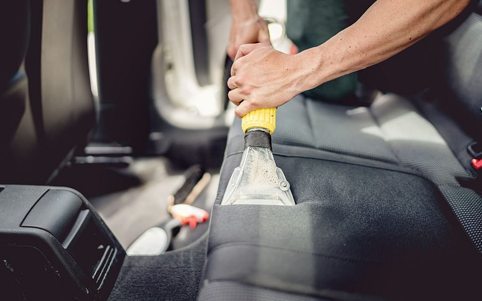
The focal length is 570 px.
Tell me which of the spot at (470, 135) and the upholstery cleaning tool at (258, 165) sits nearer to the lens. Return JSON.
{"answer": "upholstery cleaning tool at (258, 165)"}
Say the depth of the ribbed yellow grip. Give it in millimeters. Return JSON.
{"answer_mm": 813}
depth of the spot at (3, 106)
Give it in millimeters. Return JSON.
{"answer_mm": 935}
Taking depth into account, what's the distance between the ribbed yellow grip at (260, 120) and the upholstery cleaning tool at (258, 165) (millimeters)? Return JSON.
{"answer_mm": 71}
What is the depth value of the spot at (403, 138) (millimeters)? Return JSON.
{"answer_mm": 989}
